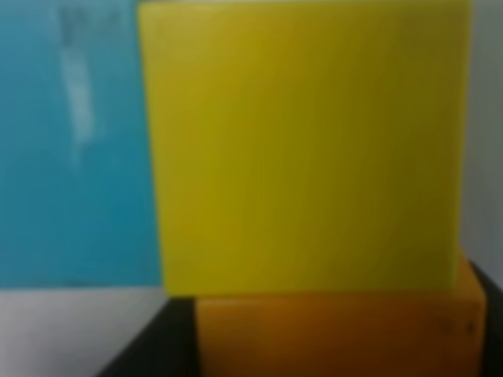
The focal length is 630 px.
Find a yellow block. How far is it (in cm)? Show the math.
Location: (306, 102)
Edges: (151, 141), (461, 133)
Span in pixels = sqrt((461 - 151)**2 + (141 - 133)**2) = 310 px
Actual span ~ 4.5 cm
Distance from the camera = focal length * actual span / span in pixels = 630 * 4.5 / 310 = 9.1 cm
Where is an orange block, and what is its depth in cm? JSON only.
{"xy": [421, 337], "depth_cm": 10.3}
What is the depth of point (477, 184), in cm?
13.6
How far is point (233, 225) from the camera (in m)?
0.097
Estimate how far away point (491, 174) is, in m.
0.135
